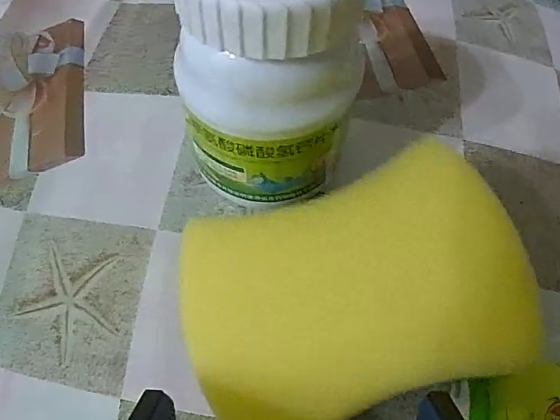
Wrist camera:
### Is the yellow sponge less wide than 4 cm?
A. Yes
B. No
B

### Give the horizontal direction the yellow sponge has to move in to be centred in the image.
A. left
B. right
A

